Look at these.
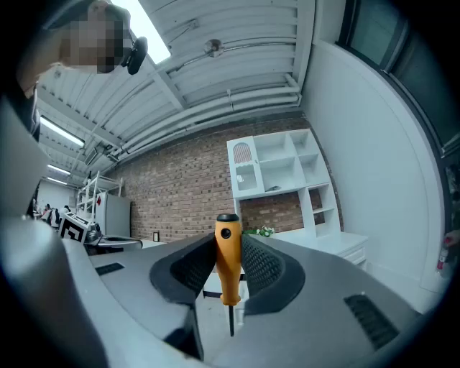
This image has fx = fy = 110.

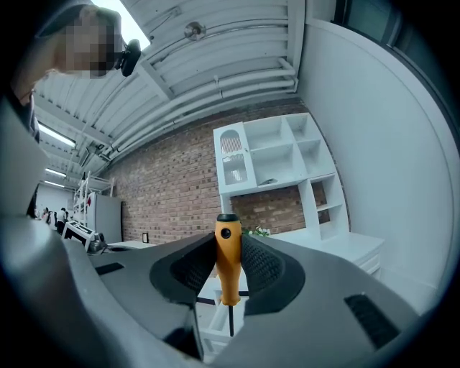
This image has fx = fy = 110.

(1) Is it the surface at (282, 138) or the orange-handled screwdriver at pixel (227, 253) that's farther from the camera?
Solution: Between the surface at (282, 138) and the orange-handled screwdriver at pixel (227, 253), the greater distance from the camera belongs to the surface at (282, 138).
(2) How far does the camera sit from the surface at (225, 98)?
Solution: From the lens, the surface at (225, 98) is about 129 cm away.
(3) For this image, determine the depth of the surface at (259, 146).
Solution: Looking through the camera, the surface at (259, 146) is about 113 cm away.
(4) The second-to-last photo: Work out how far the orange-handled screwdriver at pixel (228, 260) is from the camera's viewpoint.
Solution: From where the picture was taken, the orange-handled screwdriver at pixel (228, 260) is about 10 cm away.
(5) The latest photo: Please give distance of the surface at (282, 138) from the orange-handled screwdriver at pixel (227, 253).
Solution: As the crow flies, the surface at (282, 138) to the orange-handled screwdriver at pixel (227, 253) is 123 cm.
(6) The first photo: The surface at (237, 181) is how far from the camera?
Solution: The camera sees the surface at (237, 181) at a depth of 106 cm.
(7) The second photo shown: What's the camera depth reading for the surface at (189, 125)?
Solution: The surface at (189, 125) lies at roughly 158 cm from the camera.
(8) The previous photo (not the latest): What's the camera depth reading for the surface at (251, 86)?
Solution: The surface at (251, 86) has a depth from the camera of 139 cm.
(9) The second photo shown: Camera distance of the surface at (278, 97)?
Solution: The camera sees the surface at (278, 97) at a depth of 132 cm.
